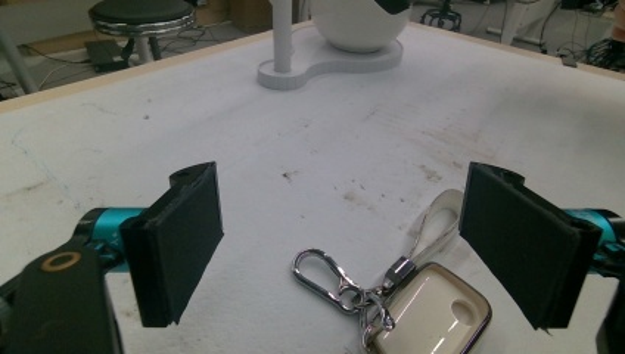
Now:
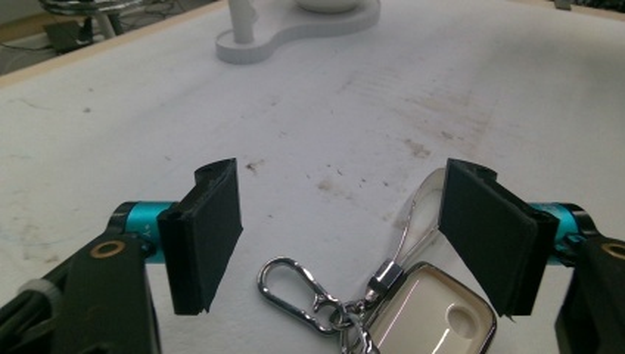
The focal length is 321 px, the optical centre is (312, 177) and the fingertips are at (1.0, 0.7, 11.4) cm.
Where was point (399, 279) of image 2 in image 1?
[412, 272]
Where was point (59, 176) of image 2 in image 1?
[125, 168]
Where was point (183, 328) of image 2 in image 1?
[228, 297]
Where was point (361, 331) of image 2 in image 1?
[381, 307]
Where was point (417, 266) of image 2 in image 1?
[428, 264]
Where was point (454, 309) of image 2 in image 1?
[457, 302]
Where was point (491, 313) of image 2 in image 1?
[488, 306]
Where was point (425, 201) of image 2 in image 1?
[435, 217]
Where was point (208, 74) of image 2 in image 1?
[249, 96]
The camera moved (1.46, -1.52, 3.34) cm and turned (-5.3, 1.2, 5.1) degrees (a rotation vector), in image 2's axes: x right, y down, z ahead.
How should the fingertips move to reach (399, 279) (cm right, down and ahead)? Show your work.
In image 1: (412, 272)
Lens distortion: small
With the camera's turn undone = (412, 272) rotated by (5.3, -1.2, -5.1) degrees = (409, 231)
Disparity in y = 231 - 279 = -48 px
Pixels from centre = 231 - 177 = 54 px
Depth = (focal length × move down - pixels from centre × move ahead) / disparity = (321 × (-1.52) - 54 × 3.34) / (-48) = (-487.92 - 180.36) / (-48) = -668.28 / (-48) = 13.9 cm
Right of the camera = (x - centre x) × depth / focal length = (399 - 312) × 13.9 / 321 = 3.8 cm
Down from the camera = (y - centre y) × depth / focal length = (279 - 177) × 13.9 / 321 = 4.4 cm
Offset = (right, down, depth) - fingertips = (3.8, 4.4, 13.9) - (1.0, 0.7, 11.4) = (2.8, 3.7, 2.5) cm
Is that point where the fingertips would close? no
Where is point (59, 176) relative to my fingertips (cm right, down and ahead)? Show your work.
In image 1: (125, 168)
Lens distortion: small
With the camera's turn undone = (125, 168) rotated by (5.3, -1.2, -5.1) degrees = (114, 155)
Disparity in x = 114 - 59 = 55 px
Pixels from centre = 114 - 312 = -198 px
Depth = (focal length × move right - pixels from centre × move ahead) / disparity = (321 × 1.46 - (-198) × 3.34) / 55 = (468.66 - (-661.32)) / 55 = 1129.98 / 55 = 20.5 cm
Right of the camera ≈ -16.4 cm
Down from the camera ≈ -0.1 cm
Offset = (right, down, depth) - fingertips = (-16.4, -0.1, 20.5) - (1.0, 0.7, 11.4) = (-17.4, -0.8, 9.1) cm
Is that point where the fingertips would close? no
